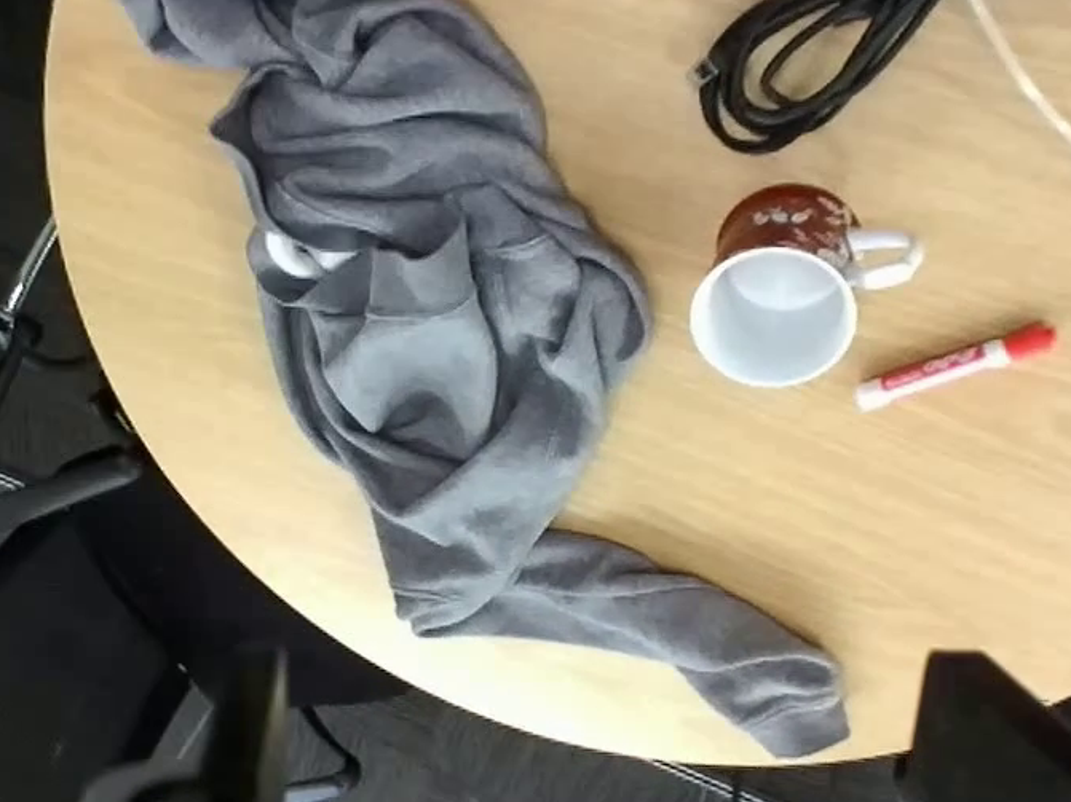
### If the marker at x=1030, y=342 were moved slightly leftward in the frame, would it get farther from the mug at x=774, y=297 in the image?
no

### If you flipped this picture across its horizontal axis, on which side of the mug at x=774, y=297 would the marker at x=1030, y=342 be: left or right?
right

